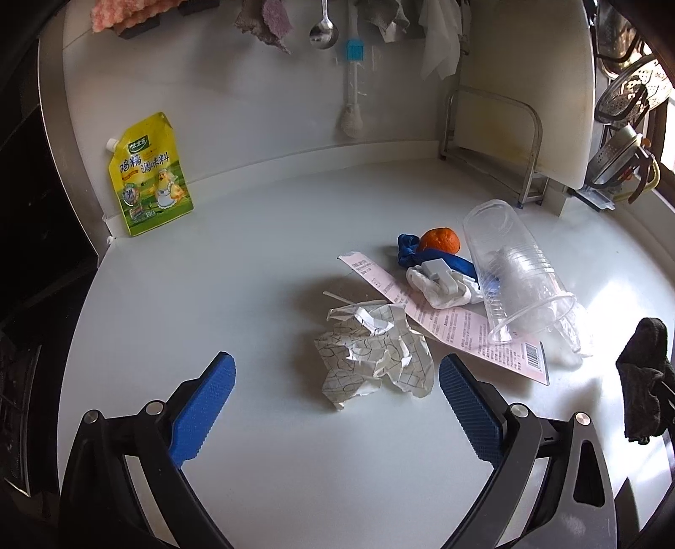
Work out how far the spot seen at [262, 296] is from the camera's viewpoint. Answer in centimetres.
22.5 cm.

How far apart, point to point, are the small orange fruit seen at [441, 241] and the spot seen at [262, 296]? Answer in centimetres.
17.5 cm.

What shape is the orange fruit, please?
Round

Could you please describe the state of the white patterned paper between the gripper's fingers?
The paper is crumpled.

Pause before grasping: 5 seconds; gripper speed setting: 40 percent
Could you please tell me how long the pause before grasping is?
5 seconds

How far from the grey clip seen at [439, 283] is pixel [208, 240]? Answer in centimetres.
27.0 cm.

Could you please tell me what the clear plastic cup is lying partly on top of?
The pink printed card

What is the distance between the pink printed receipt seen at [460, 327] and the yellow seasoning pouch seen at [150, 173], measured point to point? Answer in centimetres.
44.7 cm.

